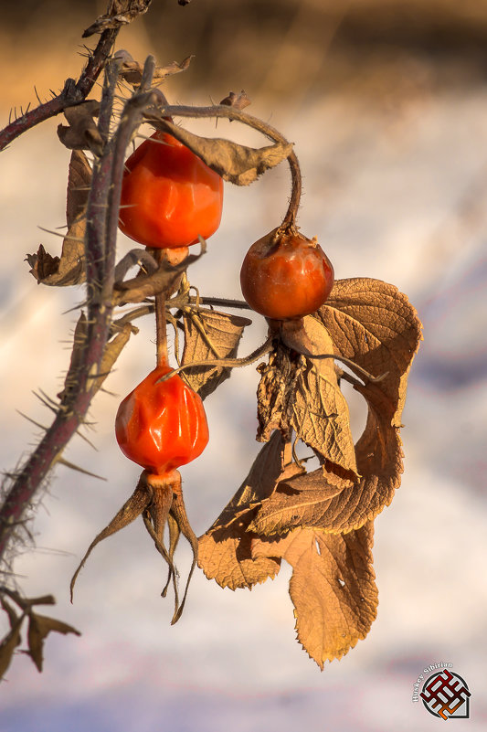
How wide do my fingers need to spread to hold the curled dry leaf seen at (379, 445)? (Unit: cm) Roughly 2.5 cm.
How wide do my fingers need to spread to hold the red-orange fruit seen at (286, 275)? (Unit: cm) Roughly 1.5 cm.
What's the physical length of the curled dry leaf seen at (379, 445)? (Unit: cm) Roughly 4.5 cm.
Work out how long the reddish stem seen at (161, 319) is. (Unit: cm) Roughly 1.9 cm.
